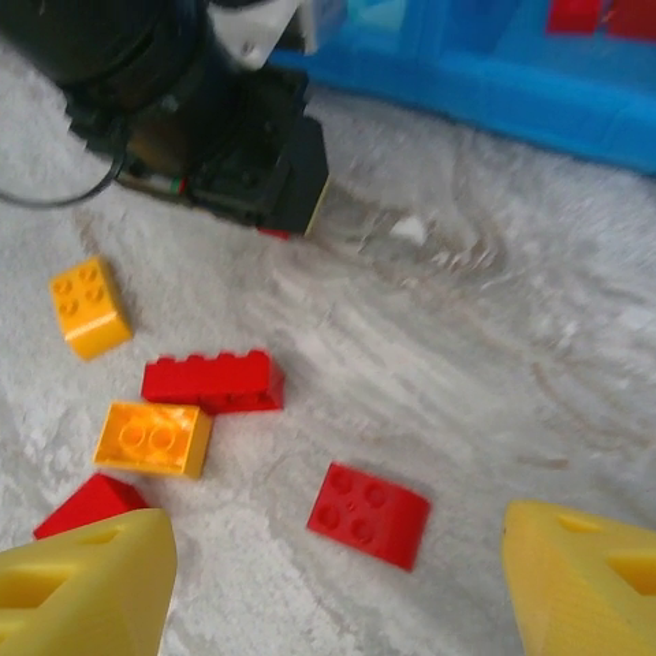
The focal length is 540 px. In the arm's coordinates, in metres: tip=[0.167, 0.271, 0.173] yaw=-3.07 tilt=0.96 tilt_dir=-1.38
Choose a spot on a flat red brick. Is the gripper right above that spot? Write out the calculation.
Flat red brick: pixel (366, 514)
Where the gripper would land: (402, 585)
Gap right in the picture ≈ -0.011 m
Gap up in the picture ≈ 0.027 m
Picture right, in the arm's axes = (cos(yaw), sin(yaw)) = (cos(-3.07), sin(-3.07)) = (-0.997, -0.072)
Picture up, in the arm's axes = (-sin(yaw), cos(yaw)) = (0.072, -0.997)
Move = gap right × picture right + gap up × picture up = -0.011 × (-0.997, -0.072) + 0.027 × (0.072, -0.997) = (0.013, -0.026) m
New position = tip + move = (0.167, 0.271) + (0.013, -0.026) = (0.180, 0.245) m
Length of the move = √(0.013² + (-0.026)²) = 0.029 m
Lined up (within 0.02 m)? 0.029 ≥ 0.02, so no
